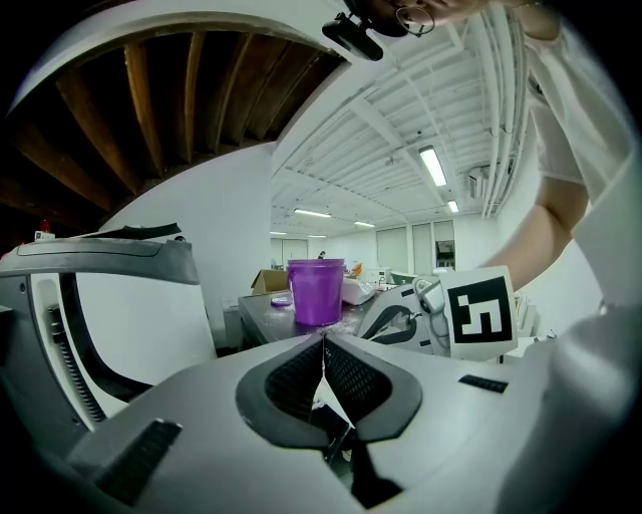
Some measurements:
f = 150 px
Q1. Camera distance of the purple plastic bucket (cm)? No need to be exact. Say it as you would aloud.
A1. thirty-six centimetres

